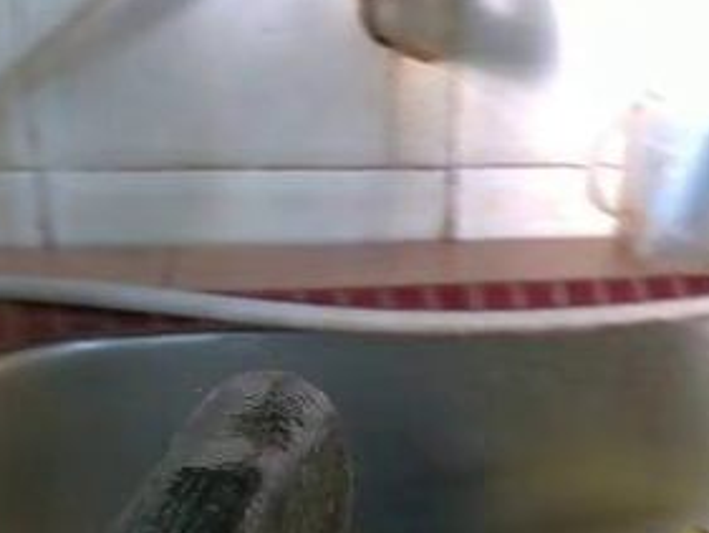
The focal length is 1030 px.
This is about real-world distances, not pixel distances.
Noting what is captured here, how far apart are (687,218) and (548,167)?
0.079m

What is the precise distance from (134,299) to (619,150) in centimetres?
24.0

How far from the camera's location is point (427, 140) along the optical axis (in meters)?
0.494

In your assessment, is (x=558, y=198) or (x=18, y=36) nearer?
(x=18, y=36)

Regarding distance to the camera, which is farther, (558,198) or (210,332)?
(558,198)

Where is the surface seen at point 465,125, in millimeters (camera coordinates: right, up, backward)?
(54, 68, -494)

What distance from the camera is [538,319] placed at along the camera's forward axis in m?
0.422

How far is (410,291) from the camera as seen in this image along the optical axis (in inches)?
17.54

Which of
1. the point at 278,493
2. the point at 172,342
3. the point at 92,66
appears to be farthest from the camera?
the point at 92,66

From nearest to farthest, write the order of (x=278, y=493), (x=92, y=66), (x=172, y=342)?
(x=278, y=493)
(x=172, y=342)
(x=92, y=66)

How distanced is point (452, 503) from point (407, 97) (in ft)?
0.626

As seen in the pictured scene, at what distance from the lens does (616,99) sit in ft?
1.627

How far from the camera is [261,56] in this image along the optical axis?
47.3cm

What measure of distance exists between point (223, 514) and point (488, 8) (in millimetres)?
434

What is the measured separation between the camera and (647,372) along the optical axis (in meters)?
0.439

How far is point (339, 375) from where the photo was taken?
0.426 m

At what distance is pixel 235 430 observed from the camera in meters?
0.087

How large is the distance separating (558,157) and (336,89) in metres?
0.114

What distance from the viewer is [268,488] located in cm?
7.6

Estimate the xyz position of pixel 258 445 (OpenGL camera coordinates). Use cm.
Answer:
(-0.8, -1.5, -8.3)

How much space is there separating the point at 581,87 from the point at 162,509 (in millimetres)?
450

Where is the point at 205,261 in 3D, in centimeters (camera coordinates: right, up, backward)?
(-6.5, 0.1, -47.1)

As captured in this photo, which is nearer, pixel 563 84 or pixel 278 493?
pixel 278 493
